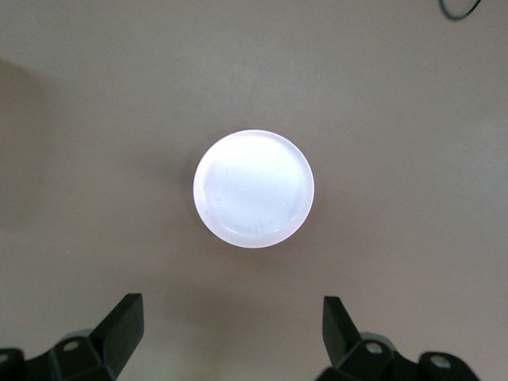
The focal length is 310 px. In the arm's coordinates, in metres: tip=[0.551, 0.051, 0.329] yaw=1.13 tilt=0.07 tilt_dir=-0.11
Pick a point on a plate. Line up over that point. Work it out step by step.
Plate: at (252, 190)
Spot straight below the gripper: (242, 191)
Offset right in the picture ≈ 0.016 m
Offset up in the picture ≈ 0.003 m
Picture right, in the arm's axes = (cos(yaw), sin(yaw)) = (cos(1.13), sin(1.13)) = (0.427, 0.904)
Picture up, in the arm's axes = (-sin(yaw), cos(yaw)) = (-0.904, 0.427)
Move = offset right · picture right + offset up · picture up = 0.016 · (0.427, 0.904) + 0.003 · (-0.904, 0.427) = (0.004, 0.016) m
New position = tip + move = (0.551, 0.051) + (0.004, 0.016) = (0.555, 0.067) m
Distance to move = √(0.004² + 0.016²) = 0.016 m
Already lined up (within 0.02 m)? 0.016 < 0.02, so yes
